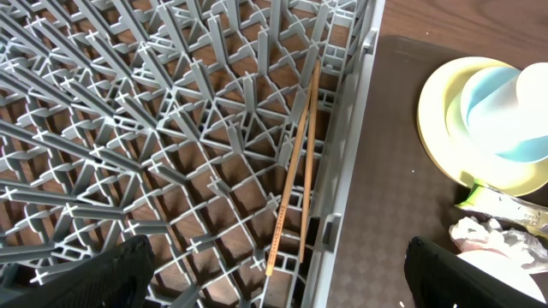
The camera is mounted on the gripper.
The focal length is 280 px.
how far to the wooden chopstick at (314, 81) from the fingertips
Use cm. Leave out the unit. 27.6
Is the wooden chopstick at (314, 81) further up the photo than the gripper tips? yes
